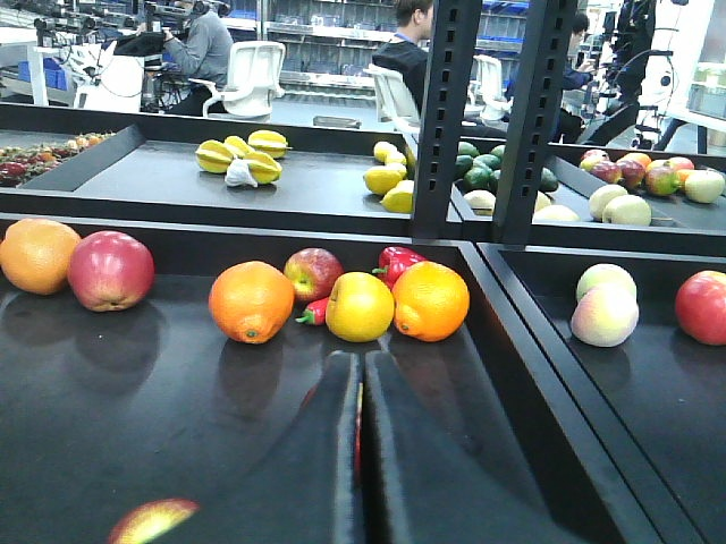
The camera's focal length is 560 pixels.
Question: Locate an apple with one point. Not visible? Then just say unknown.
Answer: (154, 520)

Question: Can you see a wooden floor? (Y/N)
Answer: N

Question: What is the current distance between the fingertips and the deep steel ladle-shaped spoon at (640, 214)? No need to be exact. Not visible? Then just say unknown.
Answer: unknown

